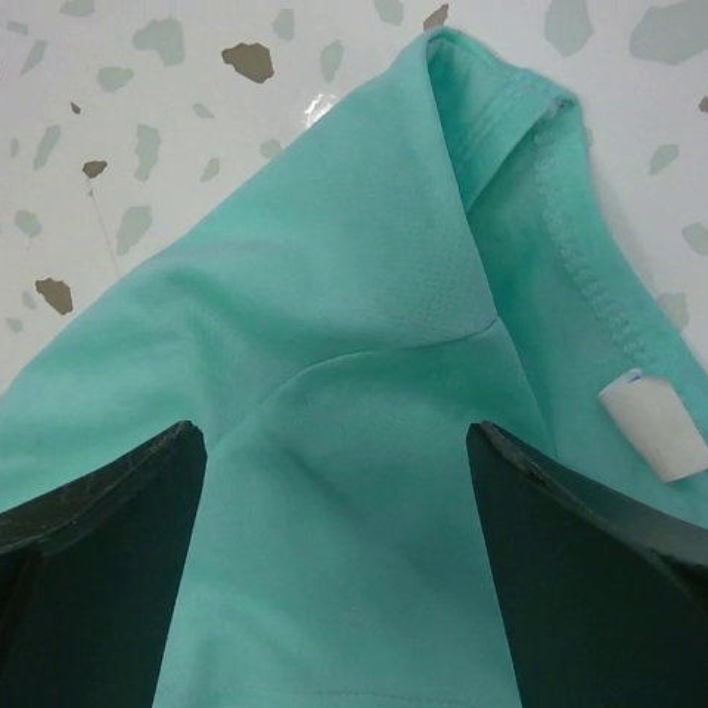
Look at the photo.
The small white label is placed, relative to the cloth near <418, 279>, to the right in this shot.
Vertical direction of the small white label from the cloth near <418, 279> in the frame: down
